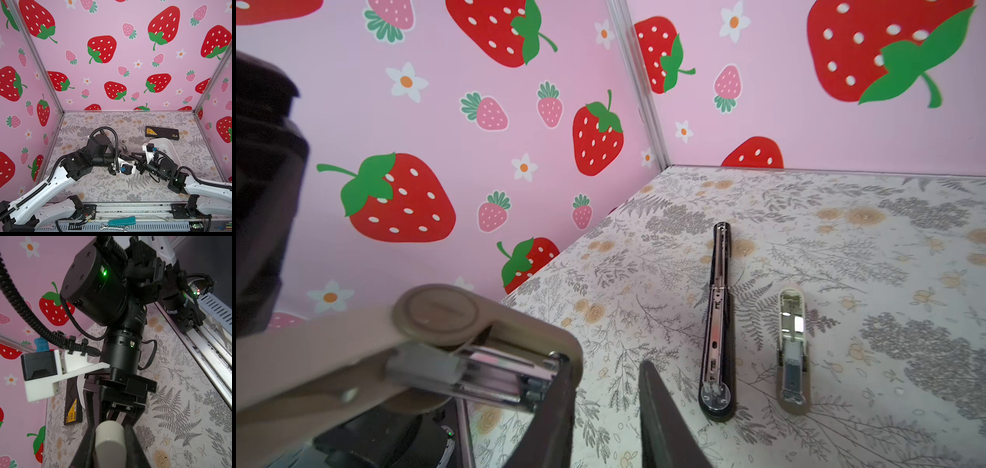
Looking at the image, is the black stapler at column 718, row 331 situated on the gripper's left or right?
Right.
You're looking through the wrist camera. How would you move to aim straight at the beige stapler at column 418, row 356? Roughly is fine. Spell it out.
Left by five centimetres, up by two centimetres.
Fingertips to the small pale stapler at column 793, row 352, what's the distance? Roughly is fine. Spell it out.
Twenty-six centimetres.
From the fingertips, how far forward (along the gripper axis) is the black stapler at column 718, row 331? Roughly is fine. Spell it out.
Sixteen centimetres.
